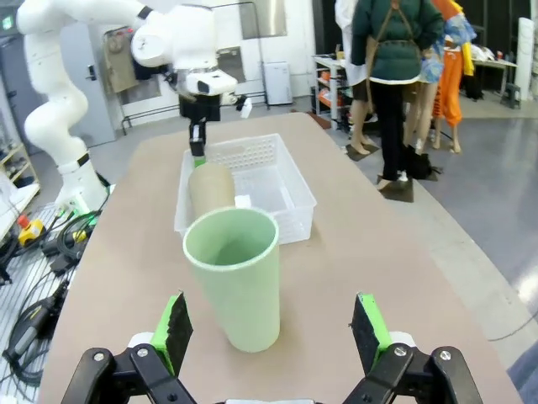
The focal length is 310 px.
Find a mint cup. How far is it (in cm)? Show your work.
Location: (230, 246)
Edges: (198, 280), (278, 279)
Span in pixels = sqrt((278 - 198)^2 + (280 - 279)^2) = 80 px
Physical span ≈ 7.4 cm
Depth = focal length * physical span / span in pixels = 310 * 7.4 / 80 = 28.7 cm
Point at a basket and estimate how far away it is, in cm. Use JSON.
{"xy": [270, 181], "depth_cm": 65.1}
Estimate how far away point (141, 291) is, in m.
0.427
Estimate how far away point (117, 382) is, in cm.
8.3
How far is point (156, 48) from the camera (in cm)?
48.3
